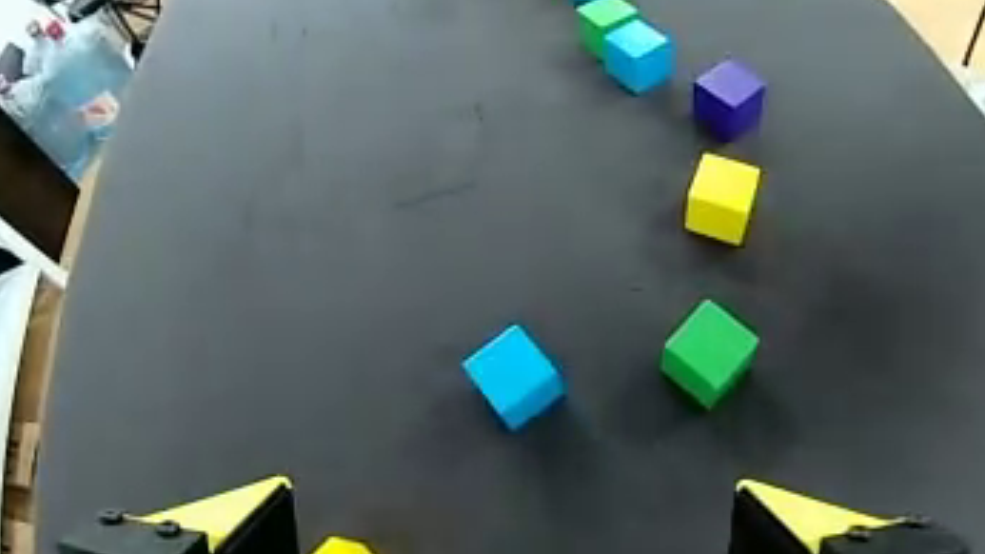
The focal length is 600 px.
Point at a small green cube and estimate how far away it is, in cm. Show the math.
Location: (706, 355)
Endpoints: (679, 387), (737, 320)
Size in the image = √((737 - 679)² + (387 - 320)²) = 89 px
Physical size ≈ 3.8 cm
Distance from the camera = focal length × physical size / size in the image = 600 × 3.8 / 89 = 25.6 cm
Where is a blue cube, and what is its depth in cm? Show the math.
Location: (518, 378)
Endpoints: (490, 343), (542, 412)
Size in the image = √((542 - 490)² + (412 - 343)²) = 86 px
Physical size ≈ 3.8 cm
Distance from the camera = focal length × physical size / size in the image = 600 × 3.8 / 86 = 26.5 cm
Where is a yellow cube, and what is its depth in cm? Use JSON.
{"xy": [720, 201], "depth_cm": 27.7}
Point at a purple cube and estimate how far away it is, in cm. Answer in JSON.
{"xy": [726, 98], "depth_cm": 30.8}
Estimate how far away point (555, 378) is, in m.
0.26
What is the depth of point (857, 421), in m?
0.24
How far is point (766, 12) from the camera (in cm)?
38.3
